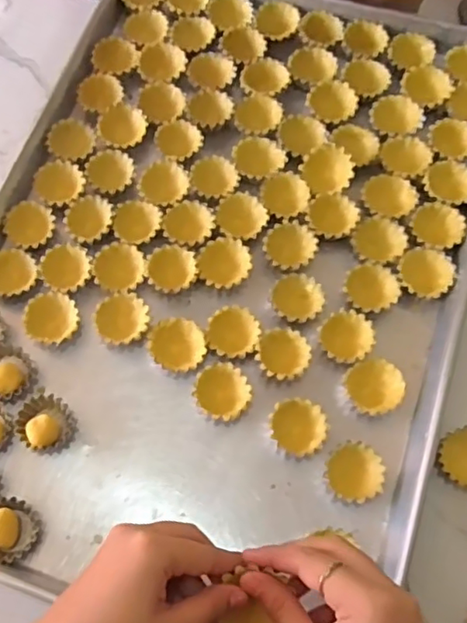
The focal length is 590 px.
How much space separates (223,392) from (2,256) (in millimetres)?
223

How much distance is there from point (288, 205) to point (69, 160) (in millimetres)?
200

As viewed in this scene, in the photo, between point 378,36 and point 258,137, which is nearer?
point 258,137

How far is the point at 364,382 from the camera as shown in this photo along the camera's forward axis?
47.2 cm

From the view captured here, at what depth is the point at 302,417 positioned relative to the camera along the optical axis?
45.6cm

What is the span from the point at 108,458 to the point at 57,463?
41mm

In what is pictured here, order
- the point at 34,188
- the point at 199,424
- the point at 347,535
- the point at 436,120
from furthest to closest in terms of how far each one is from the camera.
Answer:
the point at 436,120
the point at 34,188
the point at 199,424
the point at 347,535

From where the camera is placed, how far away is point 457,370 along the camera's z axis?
46.9 centimetres

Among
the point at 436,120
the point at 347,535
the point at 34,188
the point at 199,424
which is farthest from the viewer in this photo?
the point at 436,120

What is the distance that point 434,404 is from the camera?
45.2 cm

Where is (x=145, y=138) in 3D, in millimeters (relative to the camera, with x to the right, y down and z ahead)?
(-82, -156, 557)

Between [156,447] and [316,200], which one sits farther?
[316,200]

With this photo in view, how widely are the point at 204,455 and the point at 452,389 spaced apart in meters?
0.195

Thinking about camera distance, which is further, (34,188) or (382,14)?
(382,14)

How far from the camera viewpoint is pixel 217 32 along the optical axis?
2.004 feet

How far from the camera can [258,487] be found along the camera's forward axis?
441 millimetres

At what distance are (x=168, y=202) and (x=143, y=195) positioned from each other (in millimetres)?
24

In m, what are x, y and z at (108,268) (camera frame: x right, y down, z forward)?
(-0.106, -0.036, 0.495)

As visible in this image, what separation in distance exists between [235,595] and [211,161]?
375 mm

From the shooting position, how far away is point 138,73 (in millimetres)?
587

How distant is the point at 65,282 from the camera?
0.489 m

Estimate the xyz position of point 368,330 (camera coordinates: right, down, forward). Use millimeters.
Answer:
(106, 17, 483)

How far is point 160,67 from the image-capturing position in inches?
23.28
